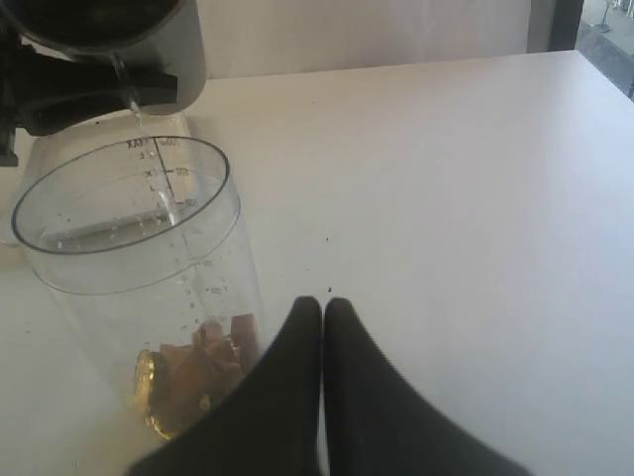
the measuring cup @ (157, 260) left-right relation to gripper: left
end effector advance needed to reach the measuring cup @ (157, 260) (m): 0.083
